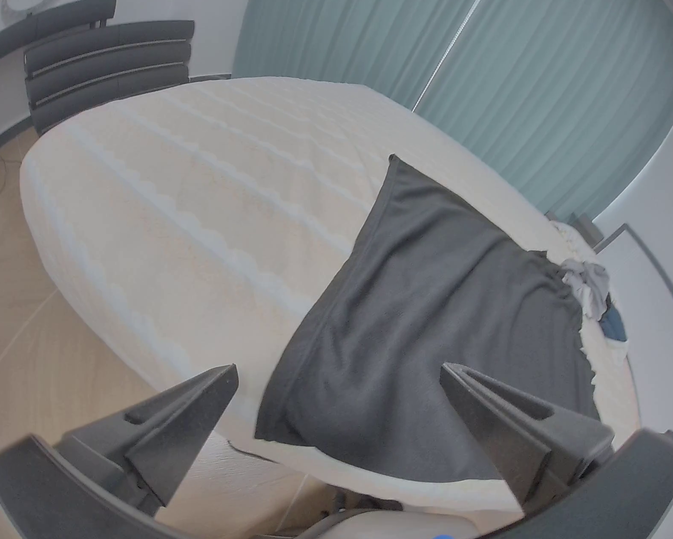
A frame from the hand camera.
Depth of pixel [202, 152] from the viewer? A rough figure will do.
around 20 cm
Depth of pixel [178, 333] from the viewer? A rough figure will do.
around 11 cm
Depth of pixel [194, 95] from the viewer? A rough figure will do.
around 27 cm
